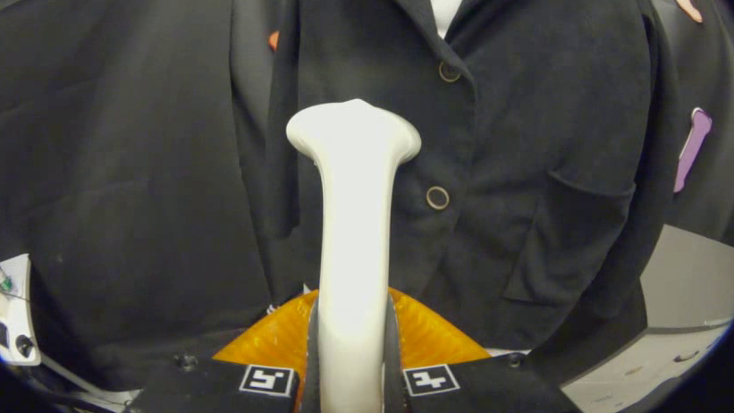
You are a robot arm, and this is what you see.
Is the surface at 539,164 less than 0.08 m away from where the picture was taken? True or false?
false
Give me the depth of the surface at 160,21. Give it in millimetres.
445 mm
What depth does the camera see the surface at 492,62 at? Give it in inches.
7.3 in
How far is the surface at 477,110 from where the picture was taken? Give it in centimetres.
20.5 cm
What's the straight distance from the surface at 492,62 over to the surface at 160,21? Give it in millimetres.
816 mm
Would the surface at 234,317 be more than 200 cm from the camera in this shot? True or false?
false
